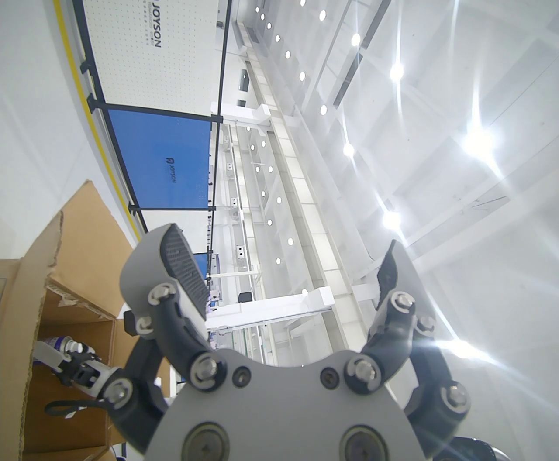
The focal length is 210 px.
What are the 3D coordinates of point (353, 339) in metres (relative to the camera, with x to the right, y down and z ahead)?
(1.471, 2.392, 4.485)

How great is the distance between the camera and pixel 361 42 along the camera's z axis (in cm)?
425.7

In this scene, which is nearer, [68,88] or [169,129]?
[68,88]

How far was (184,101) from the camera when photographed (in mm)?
1904

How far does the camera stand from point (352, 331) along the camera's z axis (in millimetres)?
4562

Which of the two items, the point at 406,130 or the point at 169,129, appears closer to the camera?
the point at 169,129

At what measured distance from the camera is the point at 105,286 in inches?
13.77

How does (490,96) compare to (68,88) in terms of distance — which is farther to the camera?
(490,96)

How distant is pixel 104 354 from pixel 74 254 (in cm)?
24.3

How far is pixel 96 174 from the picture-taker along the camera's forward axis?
1891 millimetres

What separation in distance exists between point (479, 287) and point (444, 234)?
3.274 ft

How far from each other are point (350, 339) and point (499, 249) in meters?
3.171

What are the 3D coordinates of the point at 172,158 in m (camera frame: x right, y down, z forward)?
(-1.281, -0.808, 2.309)

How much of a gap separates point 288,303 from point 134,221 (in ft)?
12.460

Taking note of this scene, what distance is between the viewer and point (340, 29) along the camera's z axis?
4.661m

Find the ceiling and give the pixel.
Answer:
[437, 130]

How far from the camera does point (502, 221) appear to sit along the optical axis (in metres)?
2.767

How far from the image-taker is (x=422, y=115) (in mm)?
3552
